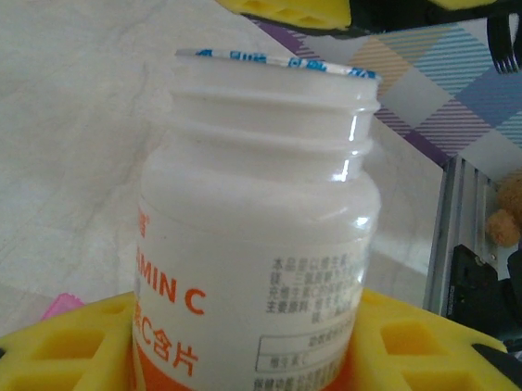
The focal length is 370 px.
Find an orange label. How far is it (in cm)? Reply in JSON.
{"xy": [255, 252], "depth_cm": 5.6}
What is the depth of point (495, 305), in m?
0.408
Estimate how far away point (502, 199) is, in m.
0.602
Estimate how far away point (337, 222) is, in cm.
5.8
